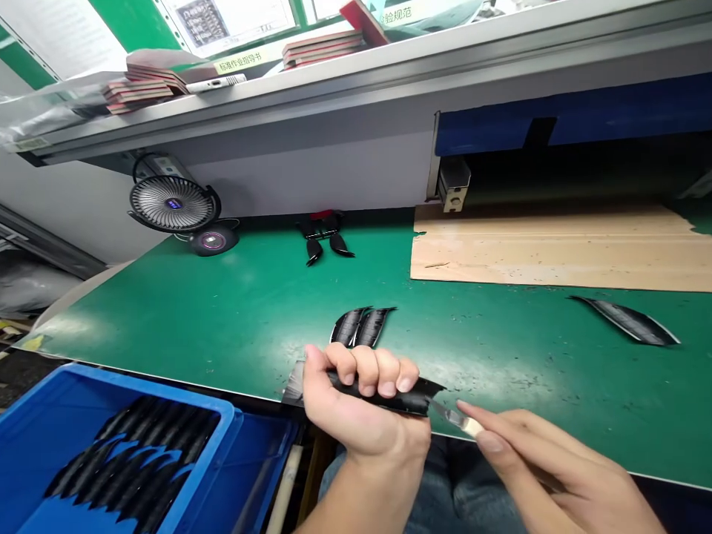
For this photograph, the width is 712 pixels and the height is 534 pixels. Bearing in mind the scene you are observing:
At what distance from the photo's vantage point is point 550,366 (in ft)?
1.060

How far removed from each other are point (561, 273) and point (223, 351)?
610 millimetres

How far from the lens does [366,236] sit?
596mm

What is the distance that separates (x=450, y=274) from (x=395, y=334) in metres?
0.187

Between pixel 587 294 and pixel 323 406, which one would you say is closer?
pixel 323 406

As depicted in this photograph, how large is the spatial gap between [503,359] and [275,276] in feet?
1.493

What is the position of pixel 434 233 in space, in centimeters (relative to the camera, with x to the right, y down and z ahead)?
(18.4, -10.5, 57.2)

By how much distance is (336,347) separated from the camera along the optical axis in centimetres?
20.8

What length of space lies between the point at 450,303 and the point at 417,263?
0.411ft

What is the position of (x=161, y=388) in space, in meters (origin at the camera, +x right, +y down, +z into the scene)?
(-0.318, 0.262, 0.361)

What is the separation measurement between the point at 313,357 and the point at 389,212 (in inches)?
23.01

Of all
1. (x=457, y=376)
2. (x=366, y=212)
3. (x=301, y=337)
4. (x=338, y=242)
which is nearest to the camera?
(x=457, y=376)

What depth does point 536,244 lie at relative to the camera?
498 mm

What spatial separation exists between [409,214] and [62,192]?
7.317 feet

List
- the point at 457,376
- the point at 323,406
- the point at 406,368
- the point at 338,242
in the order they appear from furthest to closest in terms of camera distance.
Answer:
1. the point at 338,242
2. the point at 457,376
3. the point at 406,368
4. the point at 323,406

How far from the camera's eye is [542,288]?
0.421 metres

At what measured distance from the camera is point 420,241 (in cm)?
55.6

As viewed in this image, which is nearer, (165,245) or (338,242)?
(338,242)

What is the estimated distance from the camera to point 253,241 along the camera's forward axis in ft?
2.233

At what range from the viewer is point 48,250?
4.645 feet

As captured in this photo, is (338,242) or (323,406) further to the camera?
(338,242)

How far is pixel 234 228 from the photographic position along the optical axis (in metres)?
0.759

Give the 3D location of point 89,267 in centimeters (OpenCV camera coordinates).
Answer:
(-180.7, 0.0, 146.7)
